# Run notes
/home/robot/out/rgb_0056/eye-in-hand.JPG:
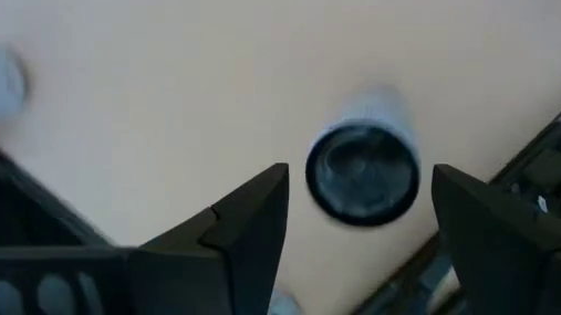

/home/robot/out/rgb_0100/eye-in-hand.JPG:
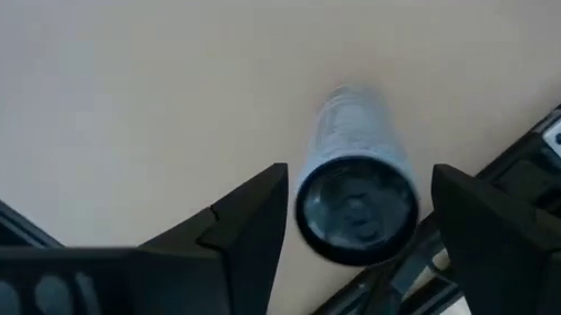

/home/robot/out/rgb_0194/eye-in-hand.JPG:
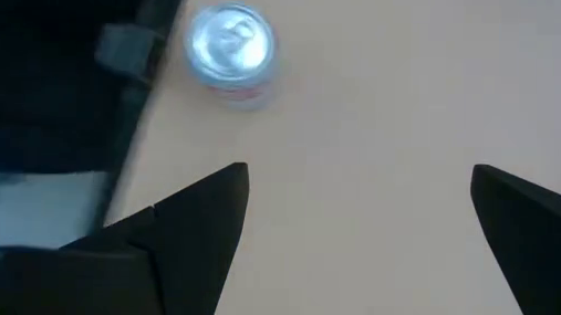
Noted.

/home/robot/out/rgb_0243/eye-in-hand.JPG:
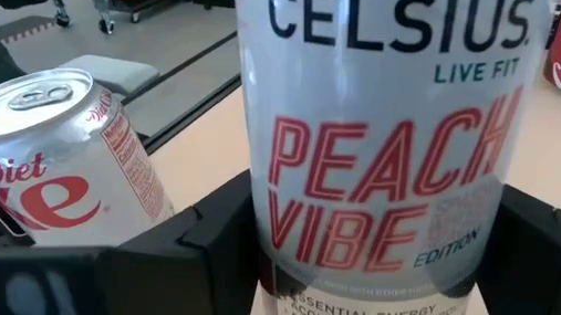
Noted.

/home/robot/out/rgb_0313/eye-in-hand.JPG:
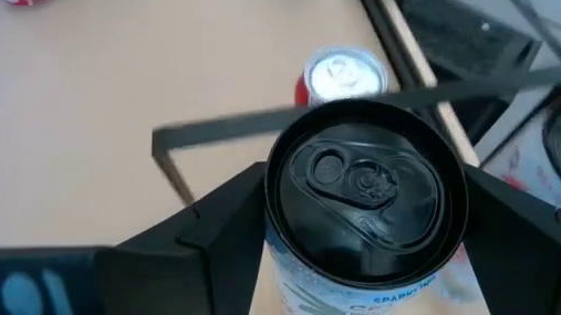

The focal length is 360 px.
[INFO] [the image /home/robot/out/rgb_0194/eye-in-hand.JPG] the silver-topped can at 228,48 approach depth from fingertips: 13.8 cm
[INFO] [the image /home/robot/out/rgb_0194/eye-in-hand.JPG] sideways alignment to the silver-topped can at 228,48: left 7.7 cm
